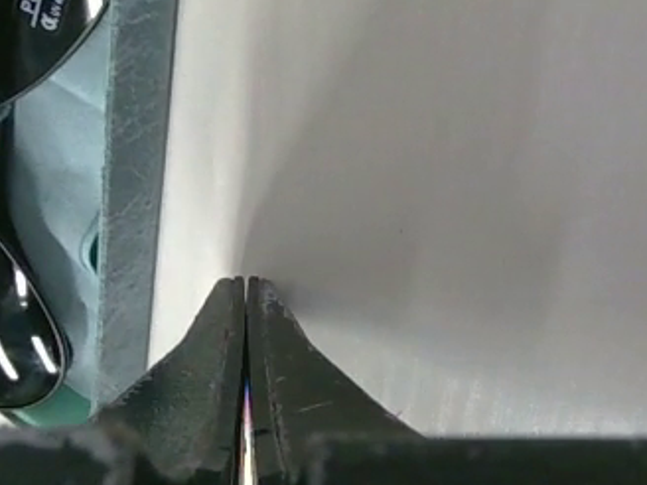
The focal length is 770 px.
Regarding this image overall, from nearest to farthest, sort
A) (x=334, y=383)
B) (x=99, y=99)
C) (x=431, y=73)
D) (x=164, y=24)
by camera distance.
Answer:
1. (x=334, y=383)
2. (x=431, y=73)
3. (x=164, y=24)
4. (x=99, y=99)

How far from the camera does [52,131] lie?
0.162 metres

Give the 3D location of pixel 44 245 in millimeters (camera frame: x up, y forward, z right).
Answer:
(-1, 171, -64)

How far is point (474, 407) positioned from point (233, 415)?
0.061 m

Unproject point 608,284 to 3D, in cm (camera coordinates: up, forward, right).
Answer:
(-0.6, 11.3, 4.0)

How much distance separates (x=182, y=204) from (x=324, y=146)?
0.039m

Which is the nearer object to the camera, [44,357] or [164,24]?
[164,24]

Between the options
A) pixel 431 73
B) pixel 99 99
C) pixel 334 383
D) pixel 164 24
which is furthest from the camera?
pixel 99 99

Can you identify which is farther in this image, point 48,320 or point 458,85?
point 48,320

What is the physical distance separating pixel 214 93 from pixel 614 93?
0.225 feet

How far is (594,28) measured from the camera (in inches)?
3.98

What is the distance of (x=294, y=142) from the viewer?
13.3cm

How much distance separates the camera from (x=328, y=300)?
0.467 ft

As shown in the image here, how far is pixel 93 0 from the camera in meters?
0.132

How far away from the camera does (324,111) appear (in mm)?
127

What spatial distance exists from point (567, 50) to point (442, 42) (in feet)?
0.057

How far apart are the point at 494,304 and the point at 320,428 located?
5.2 centimetres

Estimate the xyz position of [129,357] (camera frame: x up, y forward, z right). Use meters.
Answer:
(-0.026, 0.170, -0.043)

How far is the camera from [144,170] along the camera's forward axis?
0.148 metres

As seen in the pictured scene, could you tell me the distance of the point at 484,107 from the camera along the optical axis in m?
0.112

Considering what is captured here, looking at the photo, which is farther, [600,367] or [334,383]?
[600,367]

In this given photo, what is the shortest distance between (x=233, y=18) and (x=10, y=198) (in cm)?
7.4

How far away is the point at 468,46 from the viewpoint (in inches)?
4.33
